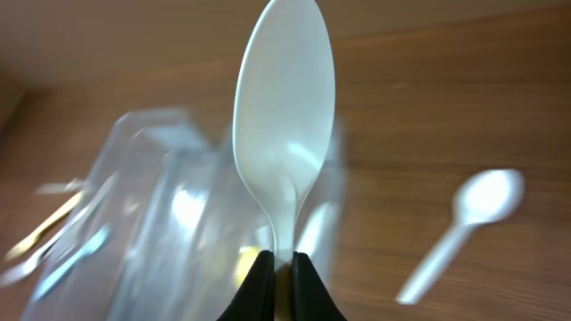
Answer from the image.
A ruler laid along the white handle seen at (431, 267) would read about 0.10 metres.
